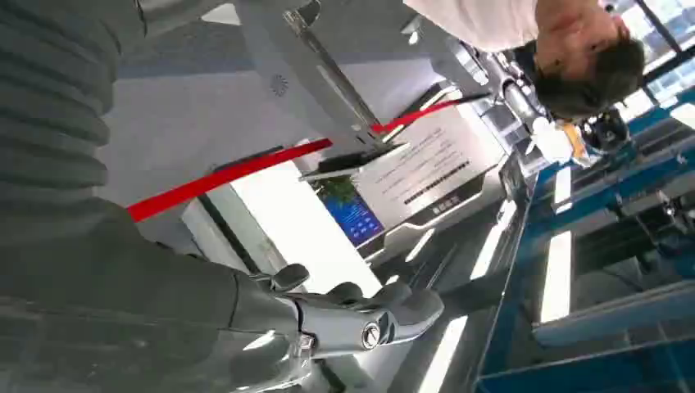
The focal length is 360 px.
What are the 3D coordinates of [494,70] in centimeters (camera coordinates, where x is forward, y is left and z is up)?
(191.6, -79.6, 69.8)

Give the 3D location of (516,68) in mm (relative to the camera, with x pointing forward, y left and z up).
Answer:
(2015, -965, 749)

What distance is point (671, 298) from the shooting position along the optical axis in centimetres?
201.8

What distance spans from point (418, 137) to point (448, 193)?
1.491 m

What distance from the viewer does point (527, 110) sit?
1.913m

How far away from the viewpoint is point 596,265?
127.41 inches

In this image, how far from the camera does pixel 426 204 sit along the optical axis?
858.5cm

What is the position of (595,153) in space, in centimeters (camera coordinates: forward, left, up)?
(200.0, -140.8, 26.0)

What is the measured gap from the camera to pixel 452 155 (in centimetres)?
791.5

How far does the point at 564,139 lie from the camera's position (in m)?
1.947

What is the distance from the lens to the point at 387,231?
30.185 feet

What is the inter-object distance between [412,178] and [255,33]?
7.173 meters

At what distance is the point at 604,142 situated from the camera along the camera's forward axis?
197.6cm

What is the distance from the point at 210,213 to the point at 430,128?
5.528 metres

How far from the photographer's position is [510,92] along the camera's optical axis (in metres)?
1.910
